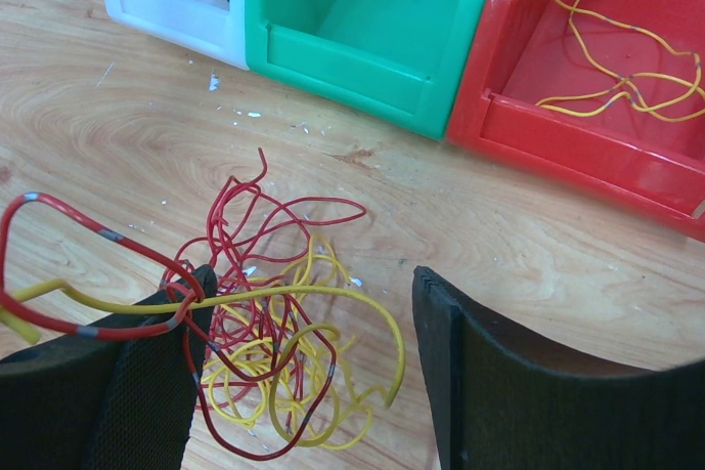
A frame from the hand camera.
(1) Would the test x < width / 2 evaluate to true for the red plastic bin at pixel (681,170)?
Solution: no
(2) To lose sight of the white plastic bin at pixel (193,18) as quickly as possible by panning, which way should the camera go, right or left?
Solution: right
